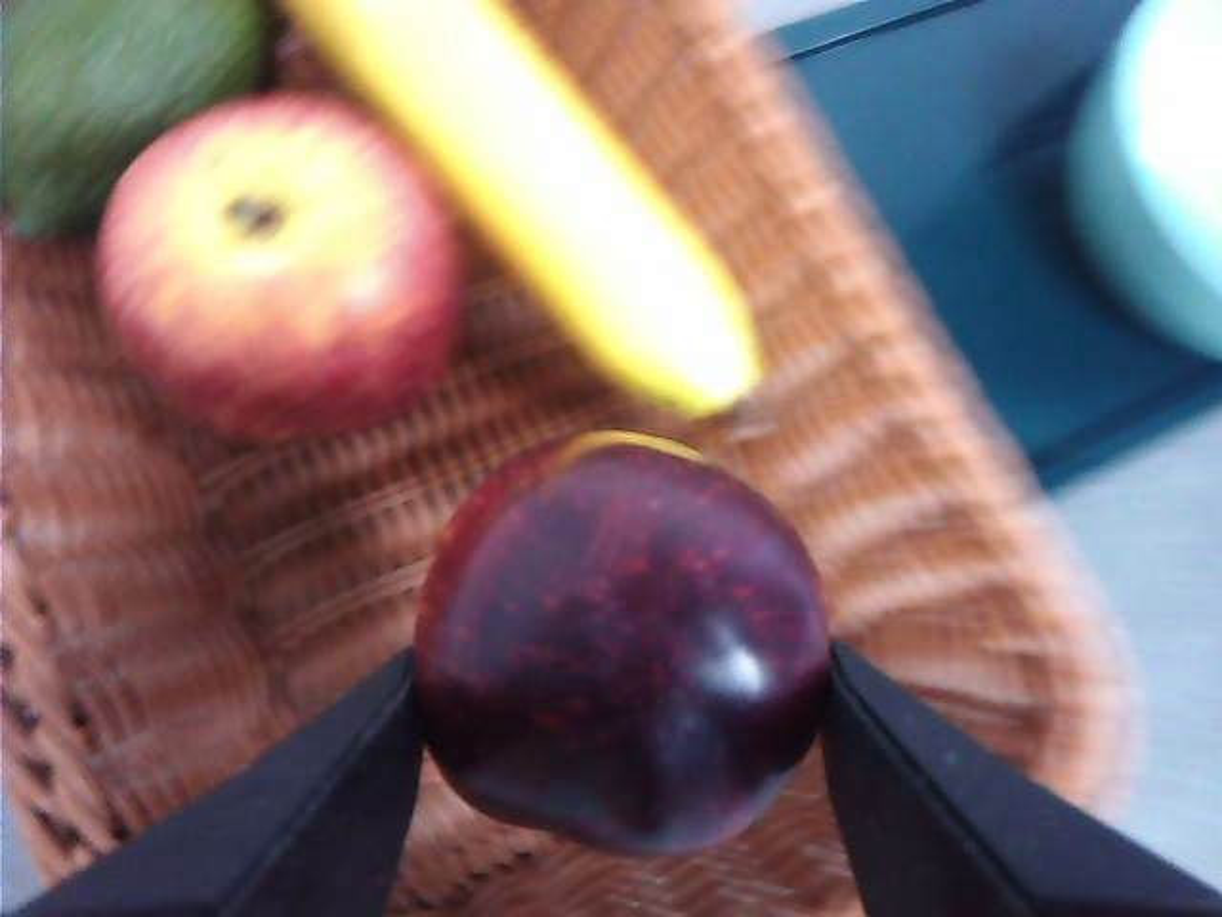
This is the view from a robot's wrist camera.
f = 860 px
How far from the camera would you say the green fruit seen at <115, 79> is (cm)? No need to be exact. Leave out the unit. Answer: 18
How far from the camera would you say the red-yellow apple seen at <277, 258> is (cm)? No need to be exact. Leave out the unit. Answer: 16
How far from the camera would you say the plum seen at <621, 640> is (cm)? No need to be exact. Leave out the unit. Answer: 10
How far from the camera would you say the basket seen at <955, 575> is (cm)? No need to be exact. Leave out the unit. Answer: 19
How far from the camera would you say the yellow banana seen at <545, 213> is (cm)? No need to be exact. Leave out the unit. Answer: 20
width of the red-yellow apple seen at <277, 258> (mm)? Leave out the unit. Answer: 67
